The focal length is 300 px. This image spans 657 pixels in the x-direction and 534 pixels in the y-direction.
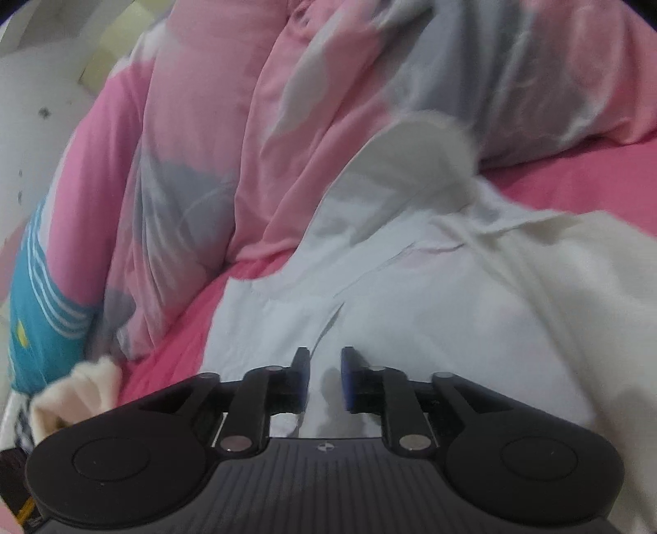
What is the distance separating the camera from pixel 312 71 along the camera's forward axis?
151mm

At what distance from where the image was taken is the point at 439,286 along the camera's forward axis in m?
0.125

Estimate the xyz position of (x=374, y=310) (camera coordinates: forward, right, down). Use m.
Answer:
(0.149, 0.025, 0.015)

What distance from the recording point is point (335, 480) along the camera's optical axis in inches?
1.85

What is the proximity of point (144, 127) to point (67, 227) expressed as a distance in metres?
0.186

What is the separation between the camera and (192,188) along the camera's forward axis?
0.267 metres

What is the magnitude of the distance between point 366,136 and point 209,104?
0.180 metres

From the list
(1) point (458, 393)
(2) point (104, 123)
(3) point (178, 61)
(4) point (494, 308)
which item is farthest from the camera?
(2) point (104, 123)

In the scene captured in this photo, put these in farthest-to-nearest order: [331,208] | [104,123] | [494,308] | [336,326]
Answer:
[104,123] > [331,208] > [336,326] > [494,308]

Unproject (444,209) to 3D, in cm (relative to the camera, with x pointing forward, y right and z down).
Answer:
(14.6, 6.2, -3.6)

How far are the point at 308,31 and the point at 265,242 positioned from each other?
19.6cm

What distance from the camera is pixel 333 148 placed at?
173 mm

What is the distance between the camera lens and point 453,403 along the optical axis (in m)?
0.067

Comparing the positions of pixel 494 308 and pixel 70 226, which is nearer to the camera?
pixel 494 308

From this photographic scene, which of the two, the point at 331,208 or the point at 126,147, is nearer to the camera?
the point at 331,208

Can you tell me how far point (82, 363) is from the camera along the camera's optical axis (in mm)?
346

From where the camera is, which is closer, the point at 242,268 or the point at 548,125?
the point at 548,125

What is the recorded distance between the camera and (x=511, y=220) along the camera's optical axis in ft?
0.370

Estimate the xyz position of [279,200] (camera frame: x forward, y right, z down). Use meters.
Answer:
(0.238, -0.036, -0.064)

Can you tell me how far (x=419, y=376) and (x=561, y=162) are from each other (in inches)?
5.67

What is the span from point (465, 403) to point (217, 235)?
278mm

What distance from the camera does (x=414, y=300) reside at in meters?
0.133

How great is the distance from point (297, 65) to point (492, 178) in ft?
0.450
